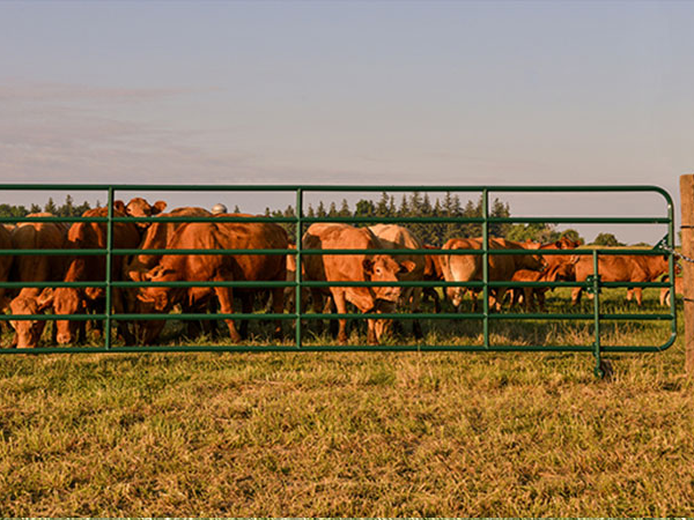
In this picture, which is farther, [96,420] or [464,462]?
[96,420]

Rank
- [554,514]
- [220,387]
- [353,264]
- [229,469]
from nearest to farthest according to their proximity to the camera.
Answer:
[554,514] → [229,469] → [220,387] → [353,264]

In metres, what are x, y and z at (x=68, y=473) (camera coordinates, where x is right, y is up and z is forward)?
(-1.84, -1.41, 4.78)

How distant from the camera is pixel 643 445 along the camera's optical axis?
533 centimetres

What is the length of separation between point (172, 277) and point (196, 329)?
1.33 metres

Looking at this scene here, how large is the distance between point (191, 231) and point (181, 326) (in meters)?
2.63

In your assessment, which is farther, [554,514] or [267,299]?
[267,299]

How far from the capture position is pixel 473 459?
16.5 feet

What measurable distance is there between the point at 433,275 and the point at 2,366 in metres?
11.6

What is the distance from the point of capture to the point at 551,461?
4.97 meters

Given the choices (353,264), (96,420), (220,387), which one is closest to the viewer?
(96,420)

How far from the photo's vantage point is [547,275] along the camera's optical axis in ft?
62.9

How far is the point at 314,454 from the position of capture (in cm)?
514

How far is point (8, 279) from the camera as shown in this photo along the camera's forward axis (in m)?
10.9

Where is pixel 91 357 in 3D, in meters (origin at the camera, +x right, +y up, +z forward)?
(-3.16, -1.21, 8.92)

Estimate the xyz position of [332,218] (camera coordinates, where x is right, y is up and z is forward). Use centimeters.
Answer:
(-15, 43, 762)

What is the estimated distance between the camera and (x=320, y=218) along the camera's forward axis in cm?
779

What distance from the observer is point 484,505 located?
425 cm

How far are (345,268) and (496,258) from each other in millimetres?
6917

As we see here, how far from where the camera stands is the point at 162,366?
810 cm

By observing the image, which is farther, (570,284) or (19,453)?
(570,284)

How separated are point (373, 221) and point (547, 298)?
1474 cm

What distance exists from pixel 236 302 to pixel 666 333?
10.3 metres
